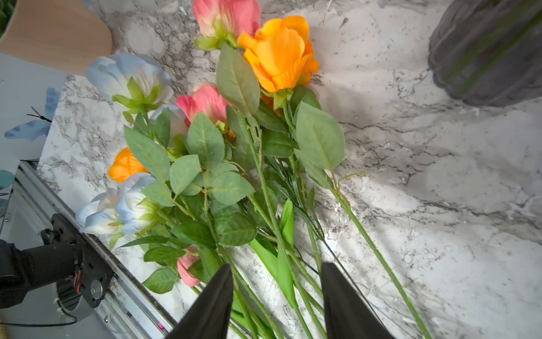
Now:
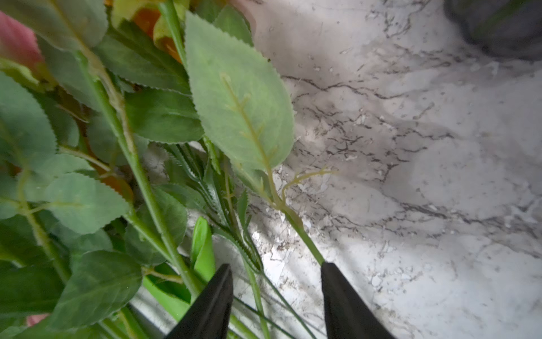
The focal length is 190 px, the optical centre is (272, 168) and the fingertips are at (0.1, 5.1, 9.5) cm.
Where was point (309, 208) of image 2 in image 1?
[354, 202]
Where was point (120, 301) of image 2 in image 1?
[248, 239]
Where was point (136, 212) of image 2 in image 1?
[254, 195]
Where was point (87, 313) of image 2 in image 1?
[235, 240]
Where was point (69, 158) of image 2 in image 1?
[227, 165]
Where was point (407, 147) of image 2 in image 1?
[421, 162]
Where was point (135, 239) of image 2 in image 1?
[252, 210]
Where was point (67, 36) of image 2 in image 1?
[246, 111]
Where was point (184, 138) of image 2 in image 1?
[284, 155]
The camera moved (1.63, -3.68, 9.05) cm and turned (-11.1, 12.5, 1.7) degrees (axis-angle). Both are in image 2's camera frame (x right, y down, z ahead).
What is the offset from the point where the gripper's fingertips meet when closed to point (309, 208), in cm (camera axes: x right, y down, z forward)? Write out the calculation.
Match in image 1: (354, 202)
Lens distortion: small
Without the rotation = (354, 202) rotated by (11.1, -12.5, -1.7) degrees = (308, 162)
Disparity in y = 162 - 208 = -46 px
Pixels from centre = 162 - 168 = -6 px
Depth = (focal length * move down - pixels from centre * move ahead) / disparity = (190 * (-3.68) - (-6) * 9.05) / (-46) = (-699.2 - (-54.3)) / (-46) = -644.9 / (-46) = 14.0 cm
Right of the camera: about 2.7 cm
Down from the camera: about 2.7 cm
Offset = (right, down, depth) - fingertips = (2.7, 2.7, 14.0) - (0.1, 5.1, 9.5) = (2.6, -2.4, 4.5) cm
If I closed now, would that point be between the fingertips? no
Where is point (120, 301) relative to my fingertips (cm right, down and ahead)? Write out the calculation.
Match in image 1: (248, 239)
Lens distortion: small
Without the rotation = (248, 239) rotated by (11.1, -12.5, -1.7) degrees = (208, 203)
Disparity in y = 203 - 301 = -98 px
Pixels from centre = 203 - 168 = 35 px
Depth = (focal length * move down - pixels from centre * move ahead) / disparity = (190 * (-3.68) - 35 * 9.05) / (-98) = (-699.2 - 316.75) / (-98) = -1015.95 / (-98) = 10.4 cm
Right of the camera: about -8.3 cm
Down from the camera: about 6.8 cm
Offset = (right, down, depth) - fingertips = (-8.3, 6.8, 10.4) - (0.1, 5.1, 9.5) = (-8.4, 1.7, 0.9) cm
If I closed now, would that point be between the fingertips? no
